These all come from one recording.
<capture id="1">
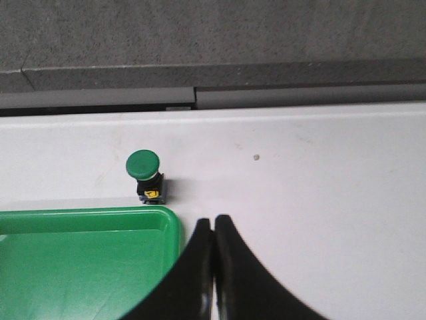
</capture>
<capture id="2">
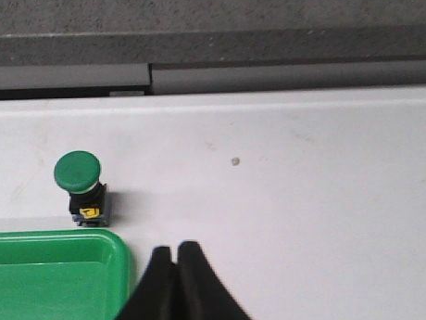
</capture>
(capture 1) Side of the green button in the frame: left.
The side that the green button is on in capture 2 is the left.
